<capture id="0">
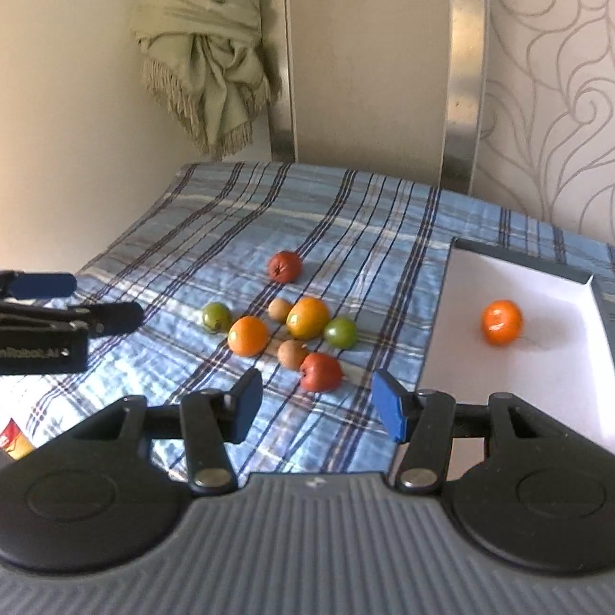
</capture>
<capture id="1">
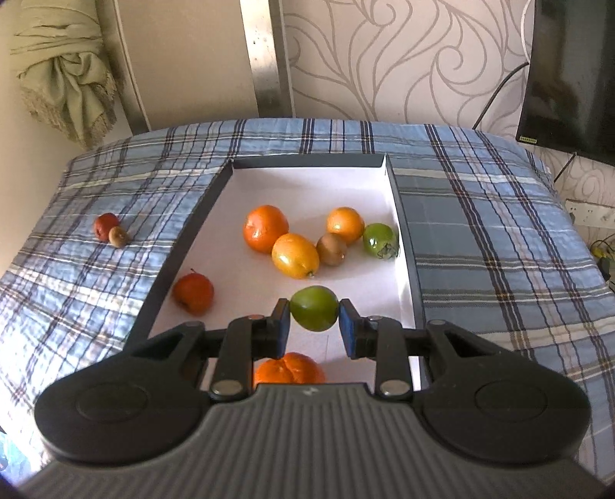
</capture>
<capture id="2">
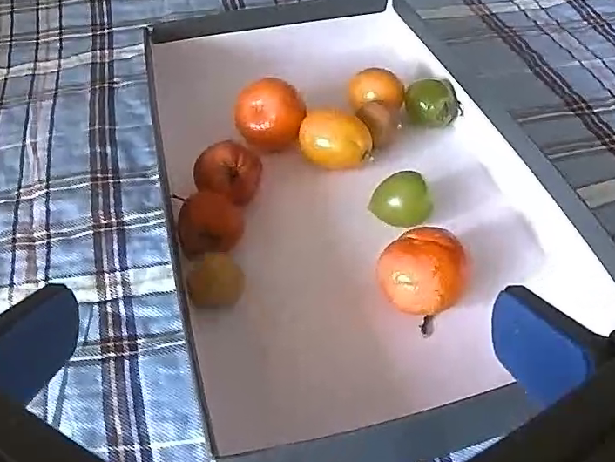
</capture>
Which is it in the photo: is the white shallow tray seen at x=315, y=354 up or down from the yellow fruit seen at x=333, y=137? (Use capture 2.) down
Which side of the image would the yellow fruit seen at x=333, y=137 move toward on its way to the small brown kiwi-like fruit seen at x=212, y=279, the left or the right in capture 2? left
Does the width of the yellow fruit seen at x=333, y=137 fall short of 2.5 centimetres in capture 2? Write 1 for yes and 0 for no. 0
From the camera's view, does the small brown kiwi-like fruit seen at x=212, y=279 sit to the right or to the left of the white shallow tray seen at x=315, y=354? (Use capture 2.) left
